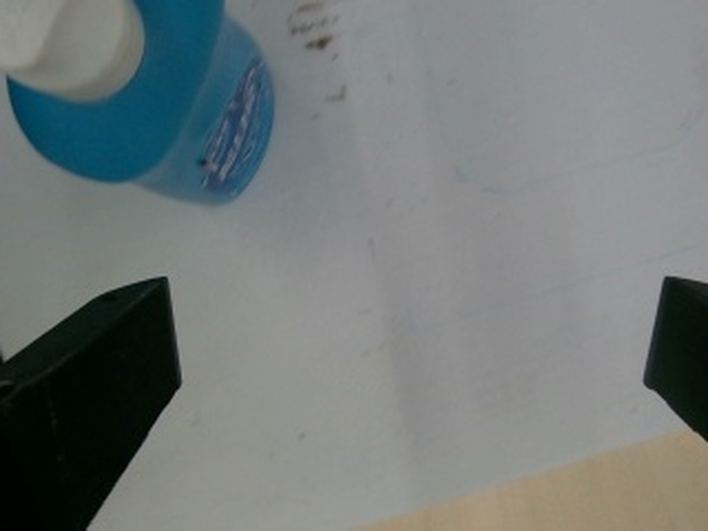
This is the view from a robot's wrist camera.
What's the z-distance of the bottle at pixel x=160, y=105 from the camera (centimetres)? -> 13.4
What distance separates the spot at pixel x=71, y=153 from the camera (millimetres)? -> 138
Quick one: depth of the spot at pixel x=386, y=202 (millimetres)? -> 305
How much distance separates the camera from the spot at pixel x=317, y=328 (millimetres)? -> 310
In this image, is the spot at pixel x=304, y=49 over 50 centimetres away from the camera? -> No.
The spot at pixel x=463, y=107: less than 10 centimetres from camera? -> No.
